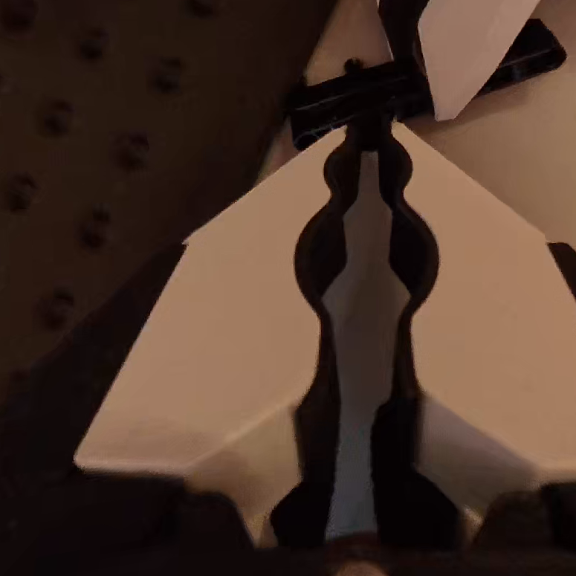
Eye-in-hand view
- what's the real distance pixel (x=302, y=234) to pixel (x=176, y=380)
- 31 millimeters
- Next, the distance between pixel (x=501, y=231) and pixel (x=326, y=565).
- 58 millimeters
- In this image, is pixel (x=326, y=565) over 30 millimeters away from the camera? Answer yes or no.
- Yes
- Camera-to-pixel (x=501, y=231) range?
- 93 millimeters
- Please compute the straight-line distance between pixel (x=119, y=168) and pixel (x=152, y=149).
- 10 millimeters
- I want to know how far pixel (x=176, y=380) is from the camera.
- 78 millimeters
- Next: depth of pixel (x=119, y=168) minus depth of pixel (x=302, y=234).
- 61 millimeters
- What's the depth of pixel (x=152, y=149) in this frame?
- 155 millimeters
